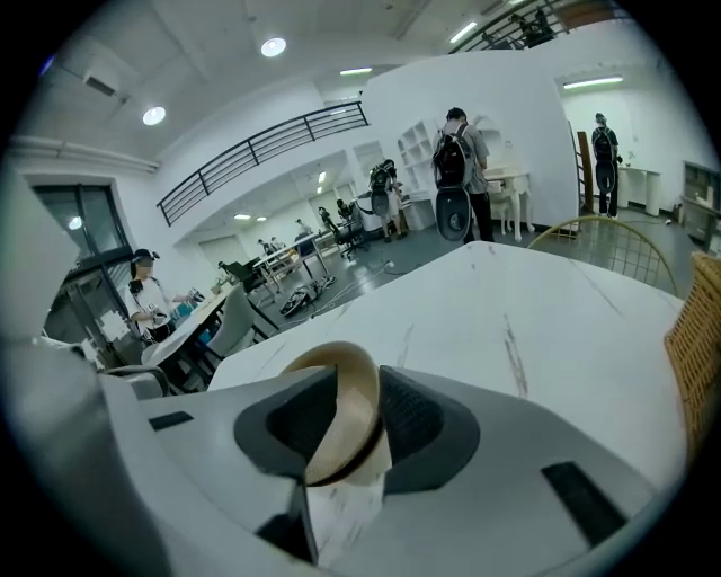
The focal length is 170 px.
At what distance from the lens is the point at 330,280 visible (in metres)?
2.474

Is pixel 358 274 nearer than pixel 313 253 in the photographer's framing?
Yes

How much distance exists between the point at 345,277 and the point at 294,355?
87.66 inches

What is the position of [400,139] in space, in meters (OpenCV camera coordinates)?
(0.760, -2.786, 2.618)

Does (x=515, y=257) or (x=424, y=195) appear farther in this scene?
(x=424, y=195)

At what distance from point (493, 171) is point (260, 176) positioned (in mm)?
4482

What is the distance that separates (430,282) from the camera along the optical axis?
316 mm

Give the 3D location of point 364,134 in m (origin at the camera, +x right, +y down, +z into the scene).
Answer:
(0.095, -3.840, 3.509)

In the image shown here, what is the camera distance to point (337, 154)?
3.672 m

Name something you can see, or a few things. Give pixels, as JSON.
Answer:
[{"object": "wicker basket", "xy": [693, 338]}]

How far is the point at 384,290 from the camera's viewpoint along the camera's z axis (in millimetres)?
354

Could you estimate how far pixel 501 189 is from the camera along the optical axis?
146.2cm

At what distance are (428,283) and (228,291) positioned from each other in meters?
1.684

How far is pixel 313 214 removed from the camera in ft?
16.029

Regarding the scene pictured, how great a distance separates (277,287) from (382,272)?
2139 millimetres

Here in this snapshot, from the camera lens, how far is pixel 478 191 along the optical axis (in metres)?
1.131

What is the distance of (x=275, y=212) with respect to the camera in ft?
14.868

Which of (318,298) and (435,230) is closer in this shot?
(318,298)
